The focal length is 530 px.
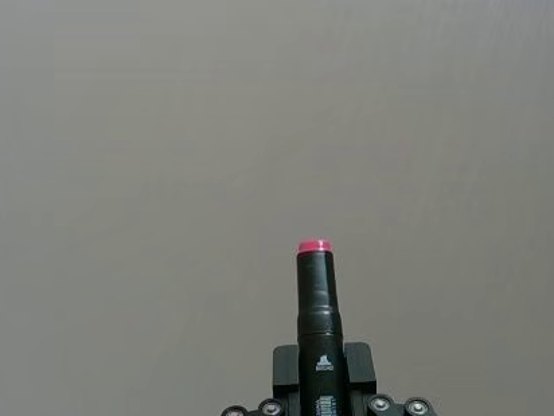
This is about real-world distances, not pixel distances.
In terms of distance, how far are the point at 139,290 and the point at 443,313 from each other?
16.0 cm

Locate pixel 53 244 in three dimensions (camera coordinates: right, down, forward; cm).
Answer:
(-12.4, 2.0, 30.0)

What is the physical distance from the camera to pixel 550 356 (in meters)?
0.266

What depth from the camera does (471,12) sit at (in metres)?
0.251

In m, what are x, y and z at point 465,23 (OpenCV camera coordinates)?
(0.092, -0.090, 0.252)

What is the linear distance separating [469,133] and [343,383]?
161 millimetres

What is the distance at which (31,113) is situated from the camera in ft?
0.995

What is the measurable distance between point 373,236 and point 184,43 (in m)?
0.137

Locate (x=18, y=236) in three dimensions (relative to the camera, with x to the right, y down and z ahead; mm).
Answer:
(-146, 16, 308)

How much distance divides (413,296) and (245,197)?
0.332ft

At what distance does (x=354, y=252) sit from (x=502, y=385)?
0.107m

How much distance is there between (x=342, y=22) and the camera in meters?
0.259

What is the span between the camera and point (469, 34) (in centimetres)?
25.2

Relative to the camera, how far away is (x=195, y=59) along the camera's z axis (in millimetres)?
272

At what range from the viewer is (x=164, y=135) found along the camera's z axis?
0.276 meters

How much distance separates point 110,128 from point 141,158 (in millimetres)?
25

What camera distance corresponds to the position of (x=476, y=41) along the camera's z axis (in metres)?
0.252

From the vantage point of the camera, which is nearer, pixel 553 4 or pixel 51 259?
pixel 553 4

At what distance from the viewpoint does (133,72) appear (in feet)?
0.923
